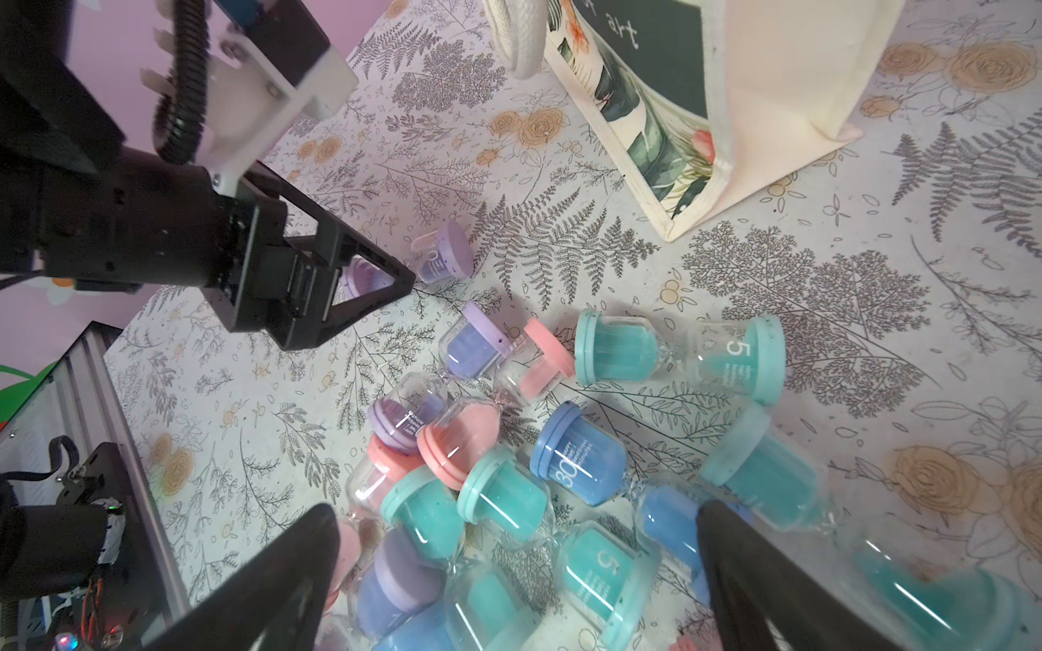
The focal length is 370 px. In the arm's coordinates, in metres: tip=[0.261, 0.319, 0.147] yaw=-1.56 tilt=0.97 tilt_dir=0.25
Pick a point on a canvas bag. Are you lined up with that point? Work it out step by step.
Canvas bag: pixel (714, 91)
Going straight down, the gripper lands at: (587, 523)
Gap right in the image ≈ 0.087 m
Gap up in the image ≈ 0.166 m
Image right, in the arm's axes = (cos(yaw), sin(yaw)) = (cos(-1.56), sin(-1.56)) = (0.011, -1.000)
Image up, in the arm's axes = (-sin(yaw), cos(yaw)) = (1.000, 0.011)
Move = gap right · image right + gap up · image up = 0.087 · (0.011, -1.000) + 0.166 · (1.000, 0.011) = (0.167, -0.085) m
New position = tip + move = (0.261, 0.319) + (0.167, -0.085) = (0.428, 0.234) m
Distance to move = √(0.167² + (-0.085)²) = 0.187 m
Lined up (within 0.02 m)? 0.187 ≥ 0.02, so no
